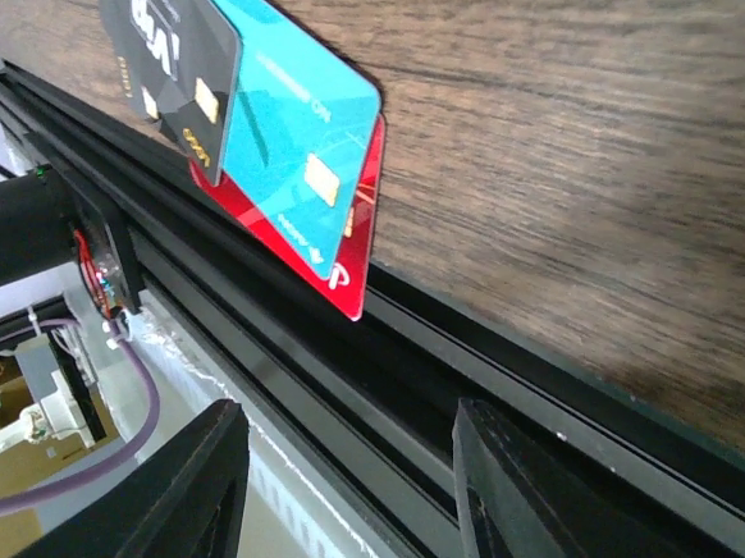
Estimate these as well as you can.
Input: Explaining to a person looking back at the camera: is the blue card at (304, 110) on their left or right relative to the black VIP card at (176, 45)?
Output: Left.
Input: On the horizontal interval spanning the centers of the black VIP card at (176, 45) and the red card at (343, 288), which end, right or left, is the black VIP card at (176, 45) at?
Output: Left.
